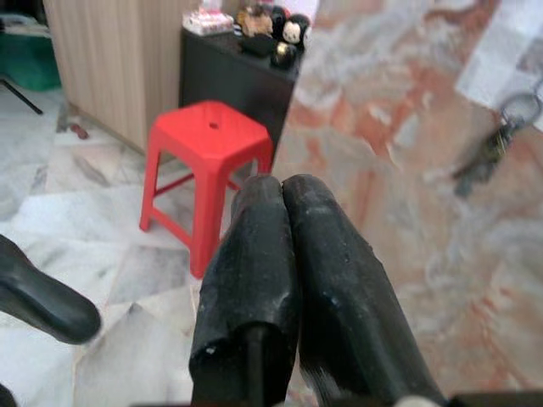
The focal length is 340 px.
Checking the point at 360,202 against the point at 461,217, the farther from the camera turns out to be the point at 360,202.
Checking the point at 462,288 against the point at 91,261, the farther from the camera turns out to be the point at 91,261.
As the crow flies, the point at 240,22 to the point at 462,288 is 105.8 cm.
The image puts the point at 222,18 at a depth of 105.6 cm.
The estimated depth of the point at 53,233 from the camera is 103.9 cm.
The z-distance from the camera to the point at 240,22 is 111.8 cm.
